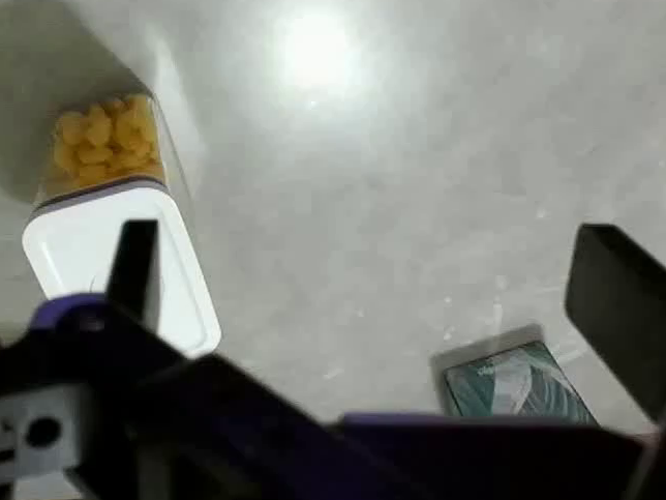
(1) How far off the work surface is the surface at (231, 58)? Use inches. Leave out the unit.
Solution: 0.0
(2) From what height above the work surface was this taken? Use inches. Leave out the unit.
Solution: 22.2
